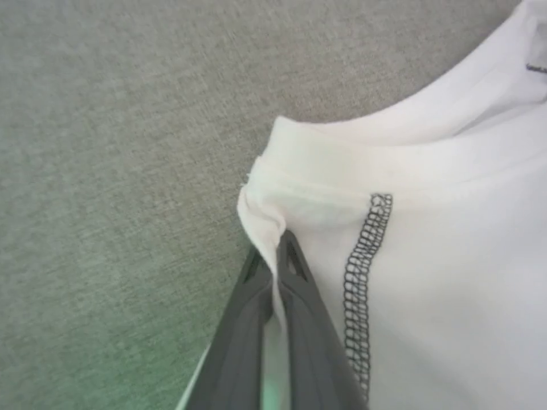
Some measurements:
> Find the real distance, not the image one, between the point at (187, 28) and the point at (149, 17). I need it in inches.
About 0.7 inches apart.
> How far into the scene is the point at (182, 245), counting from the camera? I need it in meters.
The camera is 0.100 meters from the point at (182, 245).
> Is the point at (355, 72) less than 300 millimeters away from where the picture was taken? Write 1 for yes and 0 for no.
1
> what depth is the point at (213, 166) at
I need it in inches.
Around 4.2 inches.
